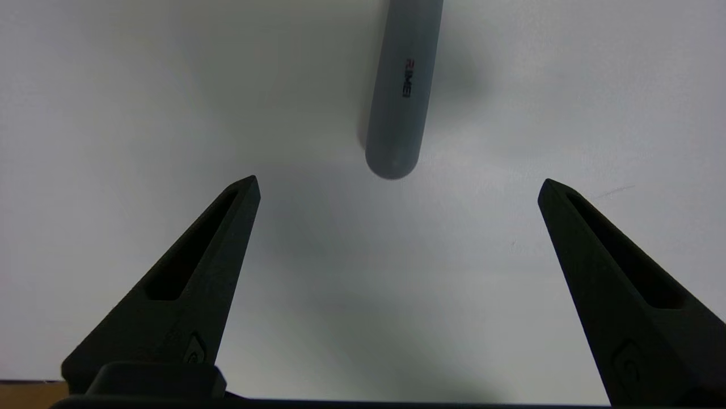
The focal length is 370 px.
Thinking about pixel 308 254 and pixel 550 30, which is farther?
pixel 308 254

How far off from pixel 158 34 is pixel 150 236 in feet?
0.394

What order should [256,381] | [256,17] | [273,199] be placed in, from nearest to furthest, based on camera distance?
[256,17] → [273,199] → [256,381]

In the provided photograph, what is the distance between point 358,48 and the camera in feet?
0.600

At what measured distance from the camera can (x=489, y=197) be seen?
0.218 m

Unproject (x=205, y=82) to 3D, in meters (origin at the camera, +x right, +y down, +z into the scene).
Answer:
(-0.083, -0.065, 0.191)

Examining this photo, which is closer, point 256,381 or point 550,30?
point 550,30

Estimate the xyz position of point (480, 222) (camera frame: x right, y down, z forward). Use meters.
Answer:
(0.072, 0.010, 0.226)

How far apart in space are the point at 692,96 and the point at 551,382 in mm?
221

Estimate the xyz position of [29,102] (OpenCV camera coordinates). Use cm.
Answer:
(-18.0, -5.6, 19.6)

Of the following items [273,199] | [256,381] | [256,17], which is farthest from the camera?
[256,381]

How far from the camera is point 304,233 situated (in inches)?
9.05

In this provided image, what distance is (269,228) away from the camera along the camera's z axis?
0.228 meters

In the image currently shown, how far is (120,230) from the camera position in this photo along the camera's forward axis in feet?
0.752

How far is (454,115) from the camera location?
197 millimetres

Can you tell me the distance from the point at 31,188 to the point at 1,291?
8.7 cm

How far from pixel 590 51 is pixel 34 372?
431 millimetres

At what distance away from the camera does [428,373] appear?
283 mm

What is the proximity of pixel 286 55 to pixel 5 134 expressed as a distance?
166mm

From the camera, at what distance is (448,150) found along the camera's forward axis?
206mm

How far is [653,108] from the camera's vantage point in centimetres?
19.6

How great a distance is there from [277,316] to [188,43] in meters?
0.179

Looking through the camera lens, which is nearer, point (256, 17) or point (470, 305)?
point (256, 17)
